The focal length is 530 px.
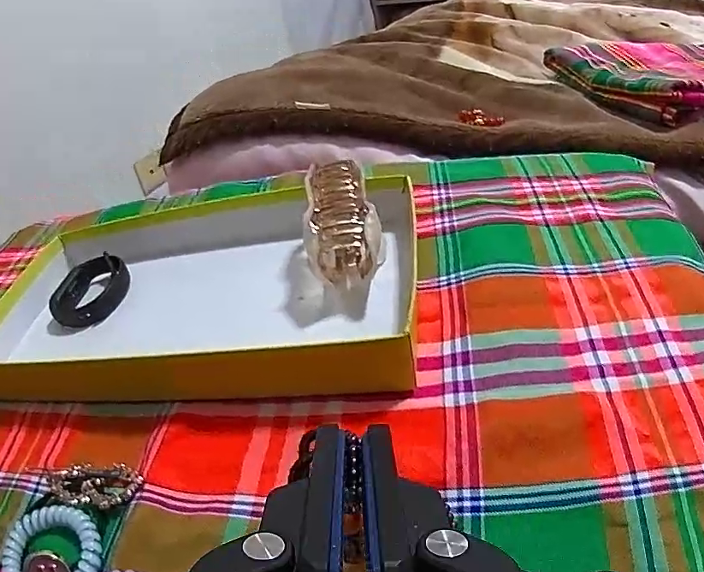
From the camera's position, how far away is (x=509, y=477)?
0.592ft

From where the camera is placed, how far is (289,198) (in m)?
0.342

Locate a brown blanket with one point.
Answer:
[482, 93]

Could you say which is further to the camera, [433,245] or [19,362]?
[433,245]

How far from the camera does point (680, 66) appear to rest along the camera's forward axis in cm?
63.4

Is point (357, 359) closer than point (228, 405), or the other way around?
point (357, 359)

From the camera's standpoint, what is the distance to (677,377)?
196mm

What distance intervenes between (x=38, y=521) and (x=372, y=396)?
164 mm

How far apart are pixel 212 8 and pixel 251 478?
5.011ft

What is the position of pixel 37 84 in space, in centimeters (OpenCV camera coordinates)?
(-68.3, -44.9, 94.0)

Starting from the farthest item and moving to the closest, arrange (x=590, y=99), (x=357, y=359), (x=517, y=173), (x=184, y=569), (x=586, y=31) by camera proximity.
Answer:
(x=586, y=31) → (x=590, y=99) → (x=517, y=173) → (x=357, y=359) → (x=184, y=569)

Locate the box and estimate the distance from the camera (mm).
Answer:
(187, 374), 231 mm

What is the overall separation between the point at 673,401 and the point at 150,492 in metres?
0.226

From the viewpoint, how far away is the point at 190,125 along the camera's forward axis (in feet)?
1.979

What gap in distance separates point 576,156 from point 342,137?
0.243 meters

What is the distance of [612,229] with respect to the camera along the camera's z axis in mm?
293

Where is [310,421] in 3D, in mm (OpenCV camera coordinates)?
(-18, 59, 223)

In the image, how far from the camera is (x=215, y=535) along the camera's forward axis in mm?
182

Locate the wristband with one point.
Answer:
(88,292)

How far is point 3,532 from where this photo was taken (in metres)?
0.192

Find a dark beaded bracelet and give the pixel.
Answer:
(305, 451)
